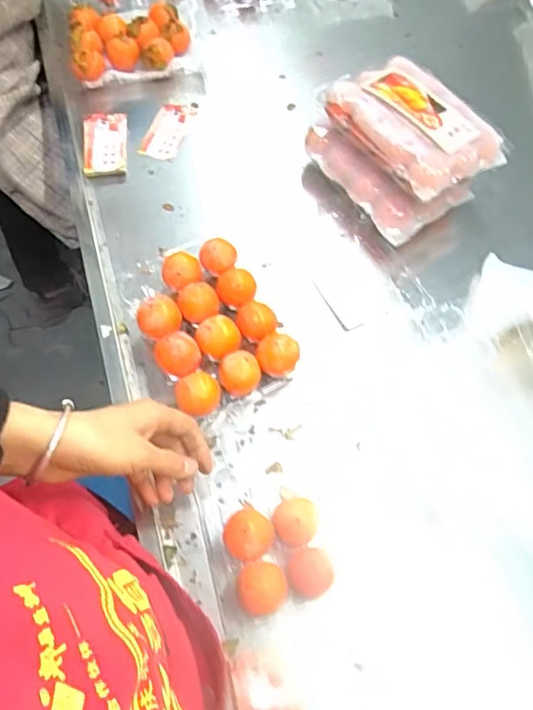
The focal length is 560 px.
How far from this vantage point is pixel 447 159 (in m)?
0.61

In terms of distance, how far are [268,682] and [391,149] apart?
54.9cm

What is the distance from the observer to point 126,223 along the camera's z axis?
2.254ft

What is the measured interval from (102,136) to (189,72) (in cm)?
16.6

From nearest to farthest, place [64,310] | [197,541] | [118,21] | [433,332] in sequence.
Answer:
1. [197,541]
2. [433,332]
3. [118,21]
4. [64,310]

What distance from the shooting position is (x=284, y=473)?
56.1 centimetres

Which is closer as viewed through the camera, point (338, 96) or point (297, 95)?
point (338, 96)

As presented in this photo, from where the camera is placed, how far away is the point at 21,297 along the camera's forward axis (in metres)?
1.54

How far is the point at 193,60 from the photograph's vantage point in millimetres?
804

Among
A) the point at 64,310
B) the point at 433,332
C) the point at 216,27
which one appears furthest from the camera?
the point at 64,310

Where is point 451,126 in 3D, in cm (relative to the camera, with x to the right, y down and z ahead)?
(20.7, -25.5, 62.8)

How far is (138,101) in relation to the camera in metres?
0.82

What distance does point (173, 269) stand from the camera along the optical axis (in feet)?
1.97

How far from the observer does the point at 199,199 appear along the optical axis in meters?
0.71

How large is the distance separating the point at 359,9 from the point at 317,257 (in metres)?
0.49

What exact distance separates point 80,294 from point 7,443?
1151 mm

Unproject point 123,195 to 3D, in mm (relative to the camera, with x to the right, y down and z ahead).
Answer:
(-182, -204, 715)

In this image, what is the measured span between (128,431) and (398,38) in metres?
0.76

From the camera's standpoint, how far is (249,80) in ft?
2.67

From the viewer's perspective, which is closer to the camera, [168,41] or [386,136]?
[386,136]

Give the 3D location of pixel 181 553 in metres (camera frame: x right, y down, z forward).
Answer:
(-0.078, 0.184, 0.522)

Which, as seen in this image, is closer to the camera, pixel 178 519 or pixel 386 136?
pixel 178 519

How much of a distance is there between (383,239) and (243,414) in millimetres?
269
